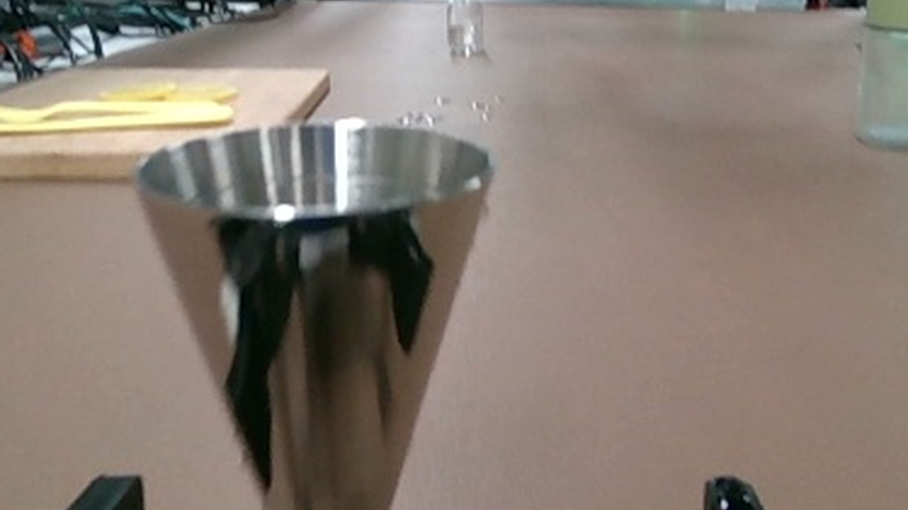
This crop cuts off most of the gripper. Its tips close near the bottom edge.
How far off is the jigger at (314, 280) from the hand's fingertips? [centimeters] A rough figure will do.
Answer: 7 centimeters
